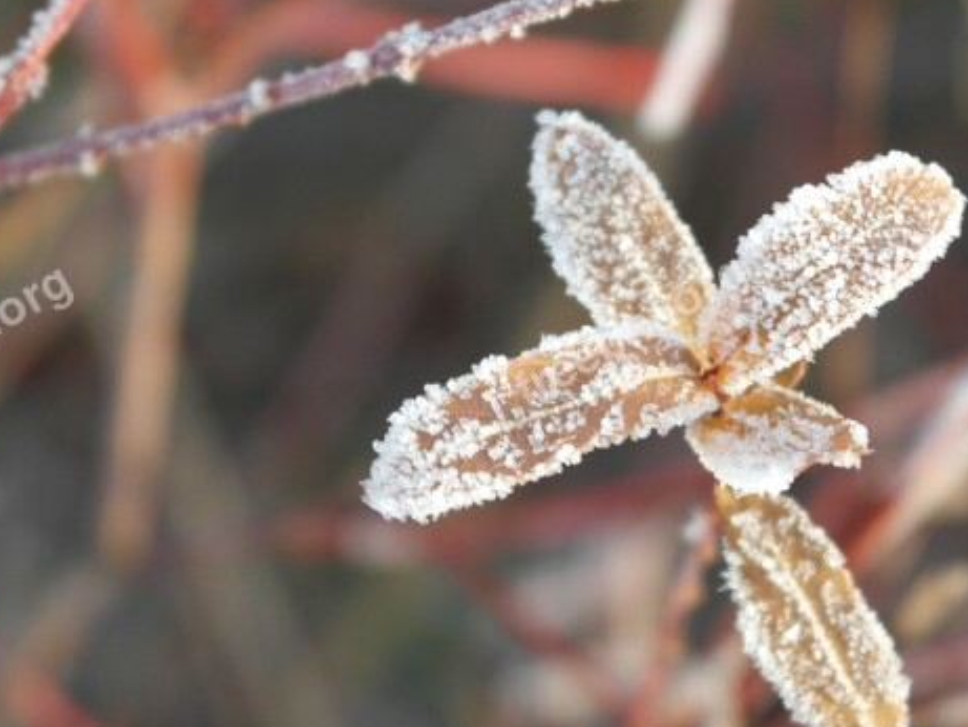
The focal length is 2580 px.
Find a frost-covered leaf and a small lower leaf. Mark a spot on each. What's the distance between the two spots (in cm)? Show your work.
Frost-covered leaf: pixel (532, 419), depth ≈ 19.5 cm
Small lower leaf: pixel (815, 633), depth ≈ 20.8 cm
Offset in the image plane ≈ 2.8 cm
Depth offset = 20.8 − 19.5 = 1.3 cm
Straight-line distance = √(offset in the image plane² + depth offset²) = √(2.8² + 1.3²) = 3.1 cm
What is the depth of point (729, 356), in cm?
20.1
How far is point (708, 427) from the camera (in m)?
0.20
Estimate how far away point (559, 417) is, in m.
0.20
